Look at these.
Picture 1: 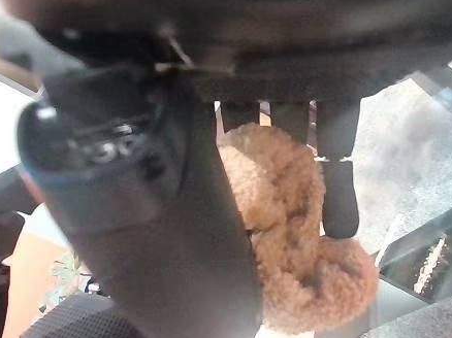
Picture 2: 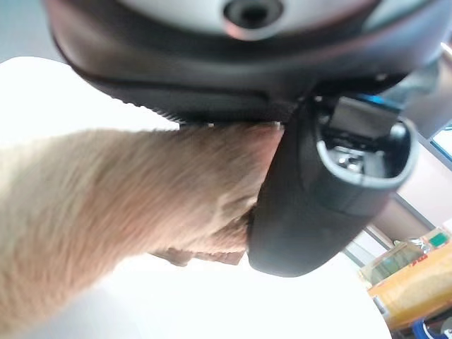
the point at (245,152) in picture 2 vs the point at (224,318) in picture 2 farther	the point at (224,318) in picture 2
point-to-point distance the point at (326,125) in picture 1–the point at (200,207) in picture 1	58 mm
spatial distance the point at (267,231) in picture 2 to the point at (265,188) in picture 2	15 mm
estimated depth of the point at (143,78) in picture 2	51 mm
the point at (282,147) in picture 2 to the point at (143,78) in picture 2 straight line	40 mm
